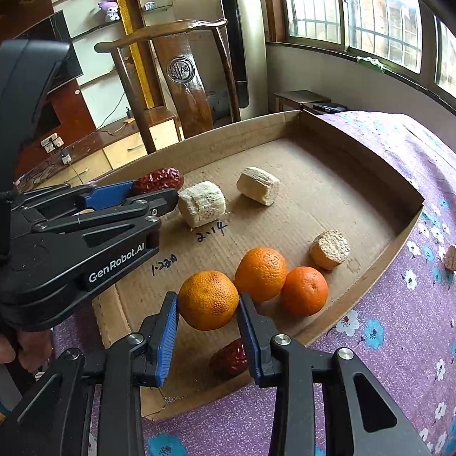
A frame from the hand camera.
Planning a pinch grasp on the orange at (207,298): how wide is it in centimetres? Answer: about 3.2 centimetres
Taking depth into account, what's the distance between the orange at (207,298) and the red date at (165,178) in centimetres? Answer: about 10.1 centimetres
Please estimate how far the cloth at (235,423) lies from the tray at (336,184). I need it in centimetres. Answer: about 23.7 centimetres
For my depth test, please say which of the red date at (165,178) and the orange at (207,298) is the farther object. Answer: the red date
